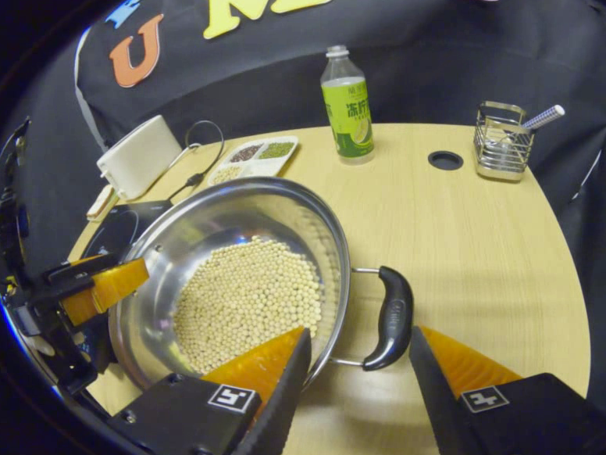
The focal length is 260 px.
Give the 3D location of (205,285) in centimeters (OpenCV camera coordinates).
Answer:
(-12.2, 7.7, 28.5)

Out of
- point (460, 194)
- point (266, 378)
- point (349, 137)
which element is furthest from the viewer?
point (349, 137)

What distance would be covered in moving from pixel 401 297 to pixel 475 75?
60.4 cm

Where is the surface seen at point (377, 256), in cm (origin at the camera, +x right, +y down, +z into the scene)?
(8.0, 3.6, 26.0)

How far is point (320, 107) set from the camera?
1.906ft

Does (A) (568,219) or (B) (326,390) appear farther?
(A) (568,219)

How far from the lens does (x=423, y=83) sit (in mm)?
450

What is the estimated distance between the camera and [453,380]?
7.0cm

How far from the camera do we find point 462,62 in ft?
1.203

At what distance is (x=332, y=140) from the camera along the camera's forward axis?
47.4cm

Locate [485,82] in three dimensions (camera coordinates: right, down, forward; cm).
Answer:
(39.7, -40.4, 37.9)

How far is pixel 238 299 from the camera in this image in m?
0.263

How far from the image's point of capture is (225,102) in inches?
24.37

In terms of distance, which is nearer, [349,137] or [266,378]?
[266,378]

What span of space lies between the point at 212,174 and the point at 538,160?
0.847m

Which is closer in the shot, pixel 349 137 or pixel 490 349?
pixel 490 349

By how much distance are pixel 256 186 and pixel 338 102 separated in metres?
0.178

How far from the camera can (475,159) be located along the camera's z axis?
11.81 inches

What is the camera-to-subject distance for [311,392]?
18.2 cm

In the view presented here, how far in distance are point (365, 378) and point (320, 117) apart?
639 mm

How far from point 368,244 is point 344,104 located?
0.221 metres

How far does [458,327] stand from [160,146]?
0.788 m

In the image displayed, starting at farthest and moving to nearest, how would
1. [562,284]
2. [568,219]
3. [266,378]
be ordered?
[568,219] > [562,284] > [266,378]
